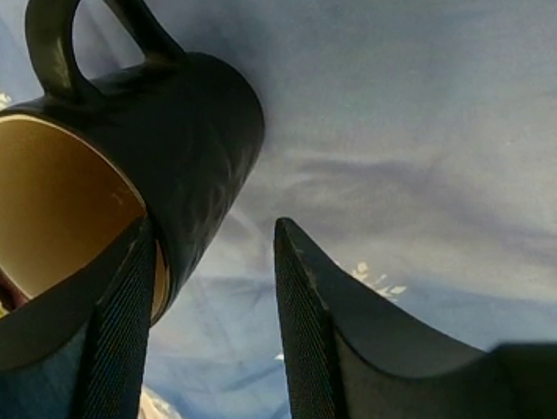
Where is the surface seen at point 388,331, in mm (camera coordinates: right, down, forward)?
(14, 15, 82)

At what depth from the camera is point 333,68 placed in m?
0.181

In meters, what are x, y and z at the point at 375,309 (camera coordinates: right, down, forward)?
(0.014, 0.014, 0.091)

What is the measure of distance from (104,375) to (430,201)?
5.13 inches

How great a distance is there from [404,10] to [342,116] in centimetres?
3.8

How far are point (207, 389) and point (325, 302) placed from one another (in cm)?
20.8

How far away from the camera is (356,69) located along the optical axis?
0.584 ft

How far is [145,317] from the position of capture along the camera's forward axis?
125mm

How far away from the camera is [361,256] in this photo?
213 millimetres

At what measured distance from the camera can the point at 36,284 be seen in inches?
7.00

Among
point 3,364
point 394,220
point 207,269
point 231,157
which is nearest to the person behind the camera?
point 3,364

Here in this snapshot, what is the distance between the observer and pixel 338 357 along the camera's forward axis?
71 millimetres

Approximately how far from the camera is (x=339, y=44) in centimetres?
17.6

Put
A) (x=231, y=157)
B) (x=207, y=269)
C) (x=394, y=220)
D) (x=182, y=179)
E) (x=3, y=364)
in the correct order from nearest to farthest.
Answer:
1. (x=3, y=364)
2. (x=182, y=179)
3. (x=231, y=157)
4. (x=394, y=220)
5. (x=207, y=269)

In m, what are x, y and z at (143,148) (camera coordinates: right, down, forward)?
(-0.033, -0.015, 0.146)

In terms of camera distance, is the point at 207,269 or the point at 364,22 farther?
the point at 207,269

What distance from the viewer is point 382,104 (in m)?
0.180

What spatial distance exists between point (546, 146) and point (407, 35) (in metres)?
0.047

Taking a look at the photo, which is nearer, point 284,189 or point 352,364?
point 352,364

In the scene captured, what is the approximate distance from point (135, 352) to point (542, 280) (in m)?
0.129

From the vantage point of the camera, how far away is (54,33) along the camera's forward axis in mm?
133
